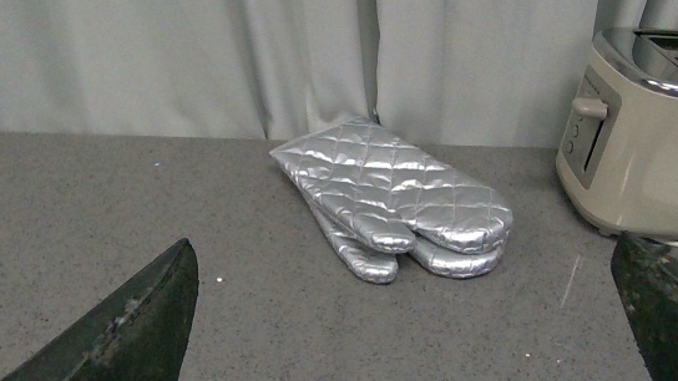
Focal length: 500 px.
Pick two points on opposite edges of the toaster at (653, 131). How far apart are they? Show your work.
Actual span ≈ 22.7 cm
Edge pixels: (653, 30), (653, 238)
Span in the image = 238 - 30 = 208 px
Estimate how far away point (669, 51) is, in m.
0.51
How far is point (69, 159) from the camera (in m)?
0.64
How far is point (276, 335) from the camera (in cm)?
41.6
